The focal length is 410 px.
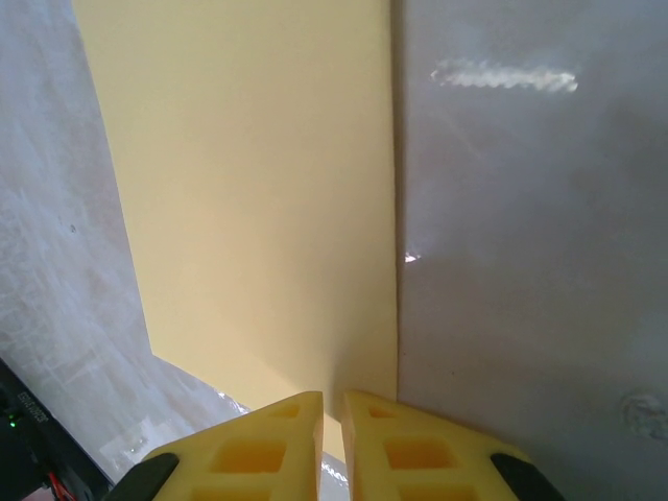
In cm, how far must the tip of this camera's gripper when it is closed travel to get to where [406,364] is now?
2.5

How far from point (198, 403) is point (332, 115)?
0.109 meters

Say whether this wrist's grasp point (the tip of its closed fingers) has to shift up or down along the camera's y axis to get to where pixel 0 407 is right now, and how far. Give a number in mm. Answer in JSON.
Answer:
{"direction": "down", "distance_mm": 73}

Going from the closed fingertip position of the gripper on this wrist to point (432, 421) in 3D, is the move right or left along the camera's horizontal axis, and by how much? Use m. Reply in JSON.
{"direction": "right", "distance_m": 0.017}

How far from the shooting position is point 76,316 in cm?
18.4

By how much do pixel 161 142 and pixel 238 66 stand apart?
0.035 meters

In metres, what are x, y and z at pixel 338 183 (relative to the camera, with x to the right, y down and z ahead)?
(0.001, -0.013, 0.074)

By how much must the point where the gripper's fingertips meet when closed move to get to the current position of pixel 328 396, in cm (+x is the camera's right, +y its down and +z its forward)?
(-0.2, -0.3, 0.0)

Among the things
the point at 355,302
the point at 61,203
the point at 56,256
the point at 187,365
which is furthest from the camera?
the point at 56,256

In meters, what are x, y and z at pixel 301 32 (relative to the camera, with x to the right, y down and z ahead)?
(-0.006, -0.037, 0.068)

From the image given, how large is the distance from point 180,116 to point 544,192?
7.8cm

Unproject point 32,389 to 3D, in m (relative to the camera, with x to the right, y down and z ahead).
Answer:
(-0.220, 0.098, 0.296)

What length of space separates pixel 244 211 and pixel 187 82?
3.0 cm

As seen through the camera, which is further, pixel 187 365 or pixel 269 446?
pixel 187 365

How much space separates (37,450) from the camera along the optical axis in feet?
0.964

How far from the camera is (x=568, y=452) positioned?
6.4 cm

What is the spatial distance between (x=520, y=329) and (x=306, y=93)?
52mm

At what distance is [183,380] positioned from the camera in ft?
0.454

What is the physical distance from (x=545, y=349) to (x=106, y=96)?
12.0 cm

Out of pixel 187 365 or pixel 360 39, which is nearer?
pixel 360 39

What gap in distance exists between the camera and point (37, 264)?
0.195m

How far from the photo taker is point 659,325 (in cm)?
5.1

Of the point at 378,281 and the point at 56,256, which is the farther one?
the point at 56,256

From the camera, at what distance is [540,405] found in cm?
6.4

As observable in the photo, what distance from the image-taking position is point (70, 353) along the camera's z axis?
0.688 ft

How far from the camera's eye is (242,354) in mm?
110

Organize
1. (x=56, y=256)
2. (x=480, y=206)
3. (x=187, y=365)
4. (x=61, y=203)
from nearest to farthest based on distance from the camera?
(x=480, y=206) < (x=187, y=365) < (x=61, y=203) < (x=56, y=256)
